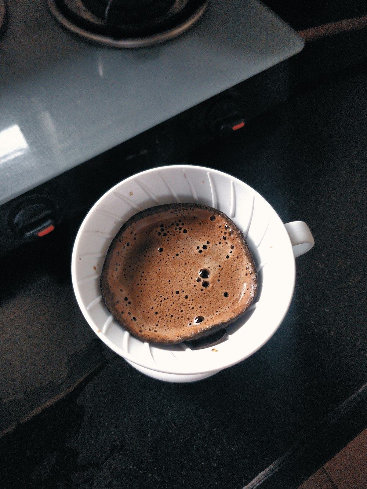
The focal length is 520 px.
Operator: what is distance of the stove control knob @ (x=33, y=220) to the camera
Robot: around 0.396 m
